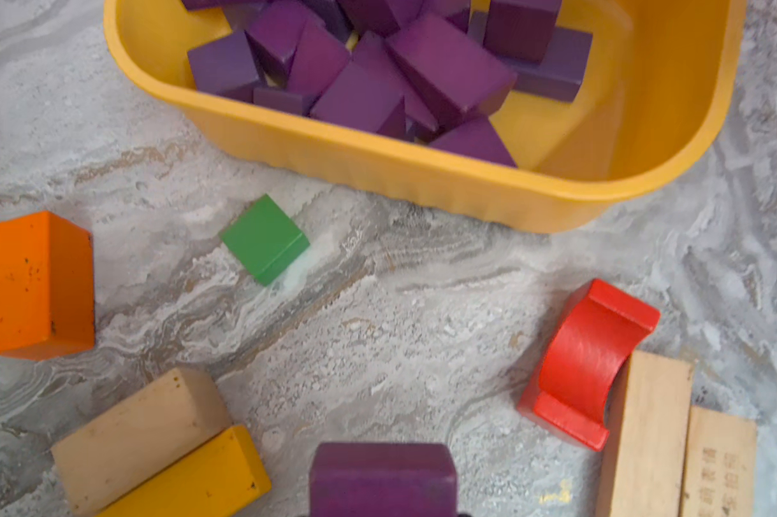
In this photo, the way the green cube at 266,237 must go, left or right, to reach the red arch block at 588,361 is right.
The horizontal direction the orange block at 39,284 must move in the image to reach the red arch block at 588,361 is right.
Along the image's vertical axis, the red arch block at 588,361 is displaced from the green cube at 266,237 in this direction: down.
